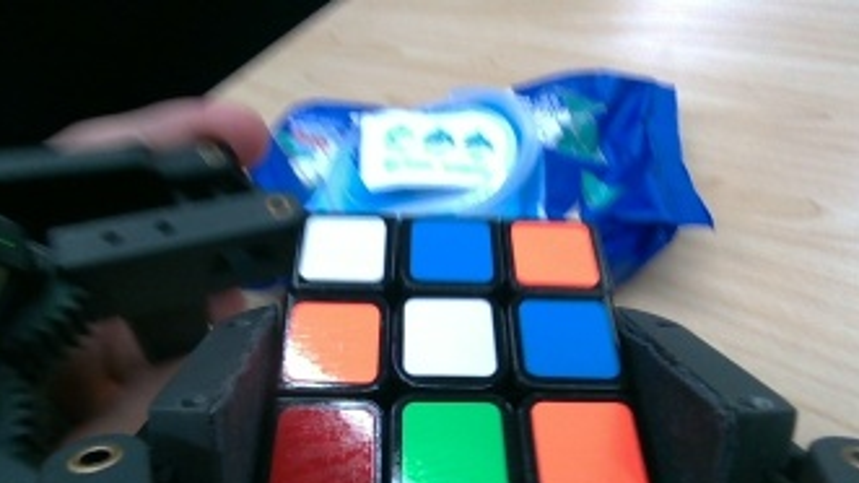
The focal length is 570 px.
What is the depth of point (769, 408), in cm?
6.5
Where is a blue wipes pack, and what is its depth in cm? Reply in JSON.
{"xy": [556, 149], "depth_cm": 25.3}
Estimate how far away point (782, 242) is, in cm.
23.3
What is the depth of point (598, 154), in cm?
26.1
